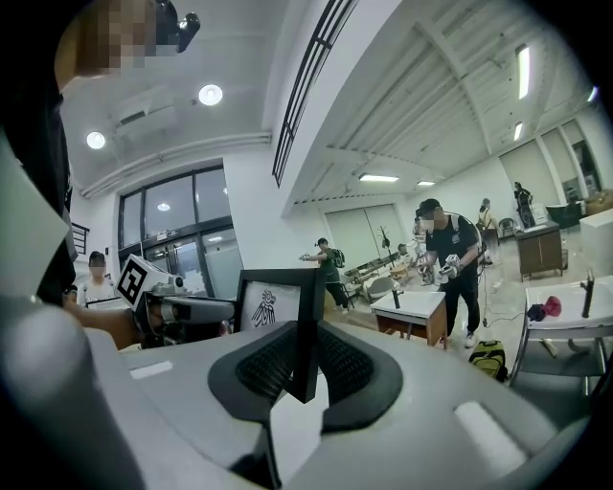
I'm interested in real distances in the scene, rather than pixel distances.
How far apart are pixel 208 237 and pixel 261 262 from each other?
60.37 inches

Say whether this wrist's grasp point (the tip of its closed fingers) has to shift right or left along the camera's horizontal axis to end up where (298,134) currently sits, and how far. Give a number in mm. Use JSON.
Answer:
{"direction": "left", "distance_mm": 99}

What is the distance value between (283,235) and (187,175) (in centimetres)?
338.4

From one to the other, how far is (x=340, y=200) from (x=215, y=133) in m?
4.144

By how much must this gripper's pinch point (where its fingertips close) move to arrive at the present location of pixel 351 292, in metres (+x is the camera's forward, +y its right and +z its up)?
(3.726, 1.291, -1.185)

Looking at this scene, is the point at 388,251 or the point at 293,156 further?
the point at 388,251

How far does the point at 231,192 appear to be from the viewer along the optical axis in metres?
3.350

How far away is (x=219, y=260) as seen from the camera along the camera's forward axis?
3.263 metres

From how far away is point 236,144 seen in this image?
3343mm

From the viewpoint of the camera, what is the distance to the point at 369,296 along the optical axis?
2475 mm

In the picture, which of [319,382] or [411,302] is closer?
[319,382]

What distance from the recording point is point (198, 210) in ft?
10.601

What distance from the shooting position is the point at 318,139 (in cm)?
142.6

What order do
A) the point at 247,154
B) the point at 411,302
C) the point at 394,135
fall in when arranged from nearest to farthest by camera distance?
the point at 411,302, the point at 394,135, the point at 247,154

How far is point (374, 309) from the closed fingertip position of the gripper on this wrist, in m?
1.550

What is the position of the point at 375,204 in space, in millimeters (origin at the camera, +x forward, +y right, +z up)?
(4859, 2558, 1602)

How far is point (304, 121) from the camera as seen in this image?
1.489 meters

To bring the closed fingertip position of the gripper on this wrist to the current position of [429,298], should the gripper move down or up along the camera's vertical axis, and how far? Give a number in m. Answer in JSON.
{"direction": "down", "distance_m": 0.391}

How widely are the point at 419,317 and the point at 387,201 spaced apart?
5.337 m

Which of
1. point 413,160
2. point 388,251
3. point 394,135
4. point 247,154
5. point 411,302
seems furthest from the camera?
point 388,251

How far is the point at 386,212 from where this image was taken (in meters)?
5.022

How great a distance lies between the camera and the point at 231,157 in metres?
3.429

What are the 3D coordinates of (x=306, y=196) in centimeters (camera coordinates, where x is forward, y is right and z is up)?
(355.8, 2.7, 131.2)

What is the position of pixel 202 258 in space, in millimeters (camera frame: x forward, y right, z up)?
(3120, -2548, -267)

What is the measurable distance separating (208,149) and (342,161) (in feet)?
12.068

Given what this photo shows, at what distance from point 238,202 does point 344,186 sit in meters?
2.744

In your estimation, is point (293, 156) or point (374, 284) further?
point (374, 284)
